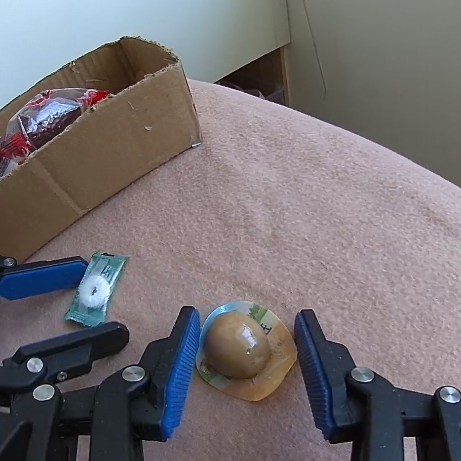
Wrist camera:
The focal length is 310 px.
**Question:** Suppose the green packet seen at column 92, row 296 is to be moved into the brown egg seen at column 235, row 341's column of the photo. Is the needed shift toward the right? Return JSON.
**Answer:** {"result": "yes"}

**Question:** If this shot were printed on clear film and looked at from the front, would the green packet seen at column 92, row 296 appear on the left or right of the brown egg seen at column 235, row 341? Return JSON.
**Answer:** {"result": "left"}

